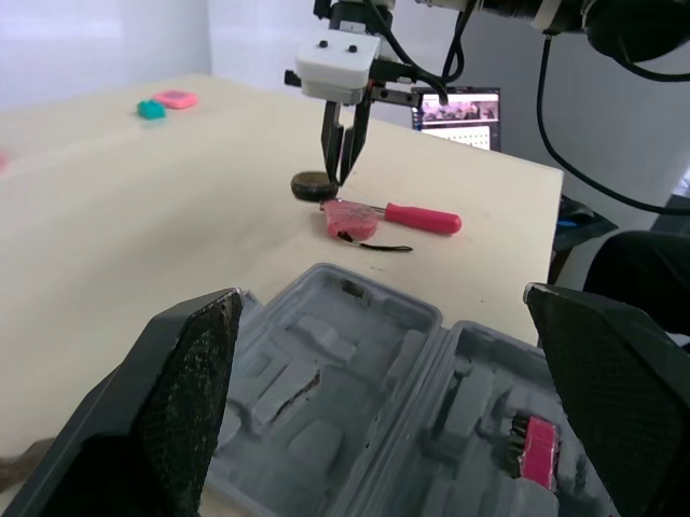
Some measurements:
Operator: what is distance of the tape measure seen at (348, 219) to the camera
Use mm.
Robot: Roughly 433 mm from the viewpoint.
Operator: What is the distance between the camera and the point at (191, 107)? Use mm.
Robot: Approximately 710 mm.
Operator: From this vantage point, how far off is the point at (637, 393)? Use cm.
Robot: Approximately 6.4 cm.
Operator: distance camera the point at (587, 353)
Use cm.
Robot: Somewhere near 7.7 cm.
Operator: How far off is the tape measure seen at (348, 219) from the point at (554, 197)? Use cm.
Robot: Just about 32.5 cm.
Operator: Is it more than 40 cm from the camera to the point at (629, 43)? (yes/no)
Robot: No.
